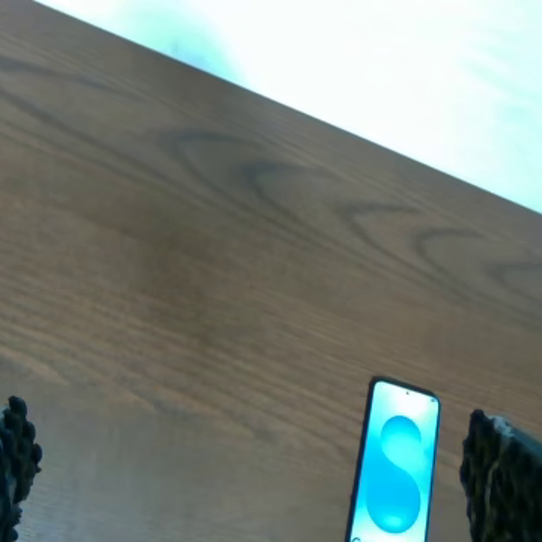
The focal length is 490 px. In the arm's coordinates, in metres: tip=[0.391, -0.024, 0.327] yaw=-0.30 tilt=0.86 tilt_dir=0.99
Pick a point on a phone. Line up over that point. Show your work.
Phone: at (402, 414)
Where the gripper would land: (123, 452)
Offset right in the image ≈ 0.257 m
Offset up in the image ≈ 0.036 m
Image right, in the arm's axes = (cos(yaw), sin(yaw)) = (cos(-0.30), sin(-0.30)) = (0.955, -0.296)
Image up, in the arm's axes = (-sin(yaw), cos(yaw)) = (0.296, 0.955)
Move = offset right × image right + offset up × image up = 0.257 × (0.955, -0.296) + 0.036 × (0.296, 0.955) = (0.256, -0.042) m
Goal = tip + move = (0.391, -0.024) + (0.256, -0.042) = (0.647, -0.066) m
Length of the move = √(0.256² + (-0.042)²) = 0.259 m
Already lined up (within 0.02 m)? 0.259 ≥ 0.02, so no
